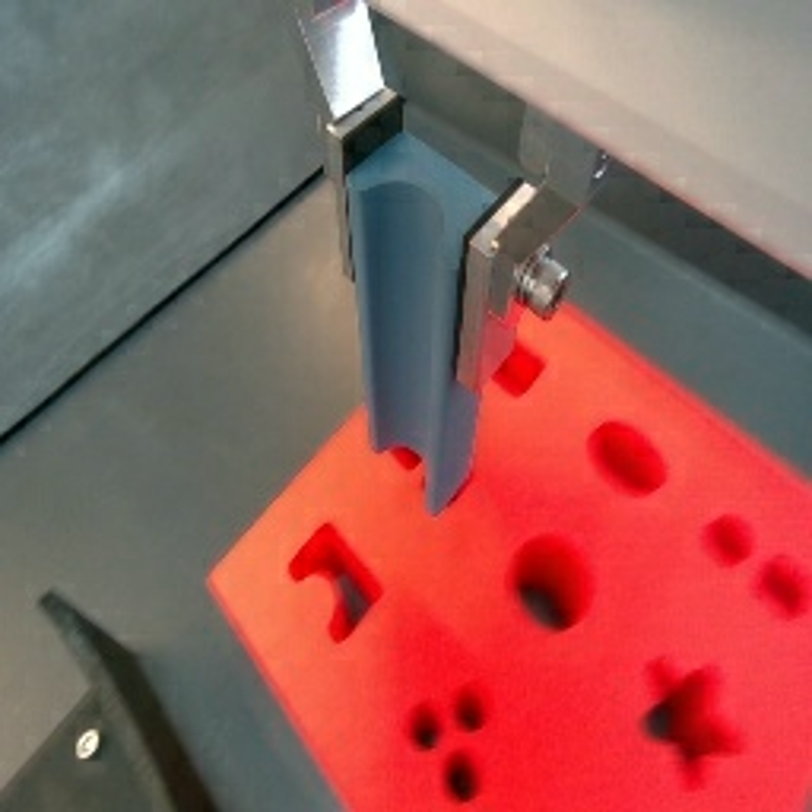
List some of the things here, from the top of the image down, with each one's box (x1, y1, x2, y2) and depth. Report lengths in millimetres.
1. red board with holes: [209, 311, 812, 812]; 220 mm
2. black metal bracket: [0, 593, 216, 812]; 245 mm

